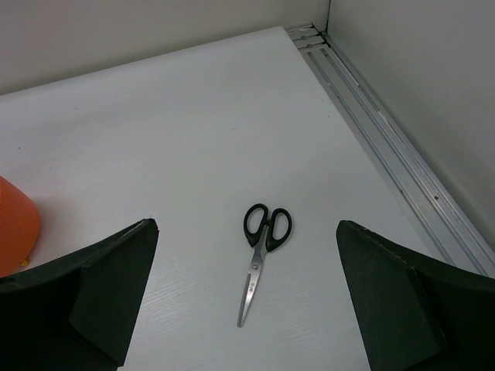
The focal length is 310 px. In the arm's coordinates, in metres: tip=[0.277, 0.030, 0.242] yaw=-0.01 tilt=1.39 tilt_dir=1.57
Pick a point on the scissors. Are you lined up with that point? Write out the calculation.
Scissors: at (255, 239)
Spot straight below the gripper: (259, 307)
Offset right in the picture ~ -0.003 m
Offset up in the picture ~ 0.083 m
Picture right, in the arm's axes = (cos(yaw), sin(yaw)) = (cos(-0.01), sin(-0.01)) = (1.000, -0.010)
Picture up, in the arm's axes = (-sin(yaw), cos(yaw)) = (0.010, 1.000)
Move = offset right * picture right + offset up * picture up = -0.003 * (1.000, -0.010) + 0.083 * (0.010, 1.000) = (-0.002, 0.083) m
Target = tip + move = (0.277, 0.030) + (-0.002, 0.083) = (0.275, 0.113) m
Distance to move = sqrt((-0.002)**2 + 0.083**2) = 0.083 m
Lined up (within 0.02 m)? 0.083 >= 0.02, so no
